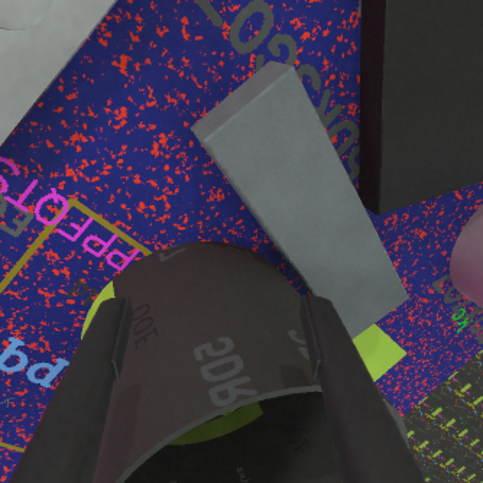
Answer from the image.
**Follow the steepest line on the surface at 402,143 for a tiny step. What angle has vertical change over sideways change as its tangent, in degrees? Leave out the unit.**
0

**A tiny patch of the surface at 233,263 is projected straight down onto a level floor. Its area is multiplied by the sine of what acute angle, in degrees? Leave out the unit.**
1

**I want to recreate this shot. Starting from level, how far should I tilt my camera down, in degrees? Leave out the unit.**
57

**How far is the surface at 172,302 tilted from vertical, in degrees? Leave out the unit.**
1

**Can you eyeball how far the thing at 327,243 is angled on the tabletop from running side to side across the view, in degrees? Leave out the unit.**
57

